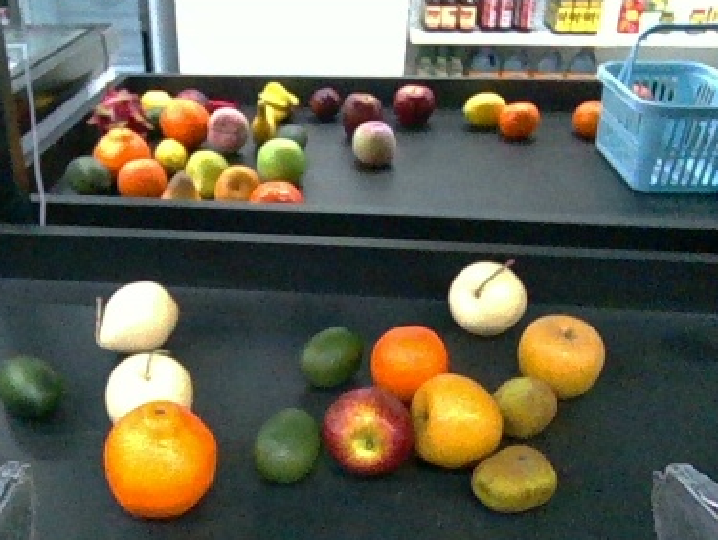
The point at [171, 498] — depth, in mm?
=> 600 mm
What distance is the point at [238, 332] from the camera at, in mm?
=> 891 mm
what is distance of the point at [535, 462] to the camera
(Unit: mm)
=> 663 mm
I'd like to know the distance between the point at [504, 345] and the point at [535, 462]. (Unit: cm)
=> 25.2 cm
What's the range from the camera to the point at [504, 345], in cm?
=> 90.2 cm
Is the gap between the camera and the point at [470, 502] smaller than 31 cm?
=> no
